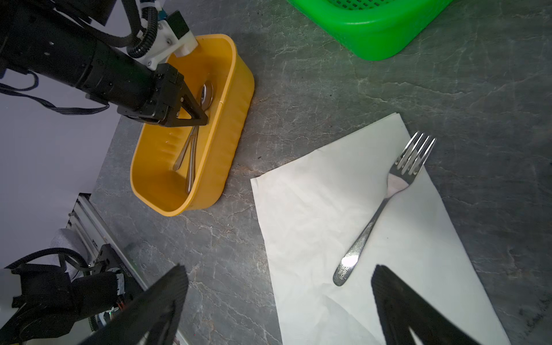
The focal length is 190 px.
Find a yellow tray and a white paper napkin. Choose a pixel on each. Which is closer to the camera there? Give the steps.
Yellow tray: pixel (227, 134), depth ≈ 26.8 cm
White paper napkin: pixel (313, 215), depth ≈ 22.9 cm
Depths: 22.9 < 26.8
Closer: white paper napkin
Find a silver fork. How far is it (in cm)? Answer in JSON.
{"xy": [385, 203], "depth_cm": 19.6}
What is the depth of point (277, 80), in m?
0.293
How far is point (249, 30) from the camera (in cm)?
34.2
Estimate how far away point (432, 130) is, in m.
0.193
